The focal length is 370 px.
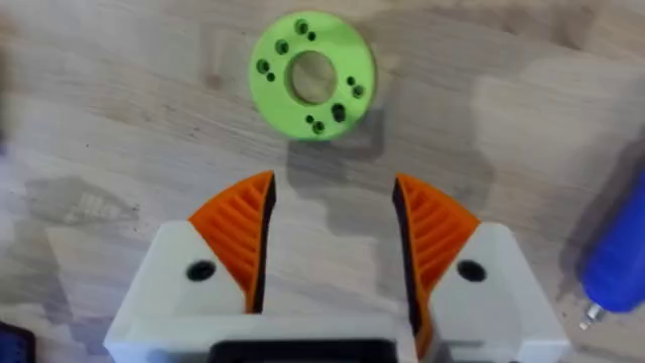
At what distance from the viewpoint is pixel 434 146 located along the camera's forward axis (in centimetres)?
28.5

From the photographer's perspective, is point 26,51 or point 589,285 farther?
point 26,51

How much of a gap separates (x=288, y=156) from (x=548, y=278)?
235 mm

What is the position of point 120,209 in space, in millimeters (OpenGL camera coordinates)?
(-185, -30, -330)

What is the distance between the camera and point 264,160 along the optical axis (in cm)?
30.3

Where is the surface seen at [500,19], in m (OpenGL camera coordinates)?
(0.122, 0.110, -0.259)

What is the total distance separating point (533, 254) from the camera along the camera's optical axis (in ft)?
0.976

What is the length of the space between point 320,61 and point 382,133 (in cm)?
7.2

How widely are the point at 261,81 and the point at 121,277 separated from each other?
0.237 meters

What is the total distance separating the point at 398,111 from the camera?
0.282m

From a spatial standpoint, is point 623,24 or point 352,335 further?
point 623,24

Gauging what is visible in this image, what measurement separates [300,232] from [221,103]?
0.125 metres

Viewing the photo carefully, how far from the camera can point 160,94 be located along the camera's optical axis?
0.298 m

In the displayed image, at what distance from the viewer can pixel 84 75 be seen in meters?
0.300

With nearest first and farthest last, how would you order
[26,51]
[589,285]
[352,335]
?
[352,335] → [589,285] → [26,51]

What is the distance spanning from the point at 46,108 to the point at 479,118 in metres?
0.354

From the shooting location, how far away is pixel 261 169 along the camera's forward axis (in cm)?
30.5

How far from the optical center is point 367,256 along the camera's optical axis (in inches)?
12.36

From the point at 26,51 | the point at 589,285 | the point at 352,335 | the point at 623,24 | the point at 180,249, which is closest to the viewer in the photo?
the point at 352,335

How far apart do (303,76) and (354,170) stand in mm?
84

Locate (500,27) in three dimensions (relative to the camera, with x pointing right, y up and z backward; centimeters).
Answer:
(12.3, 10.5, -26.0)

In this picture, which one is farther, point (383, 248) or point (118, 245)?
point (118, 245)

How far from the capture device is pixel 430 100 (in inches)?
10.91
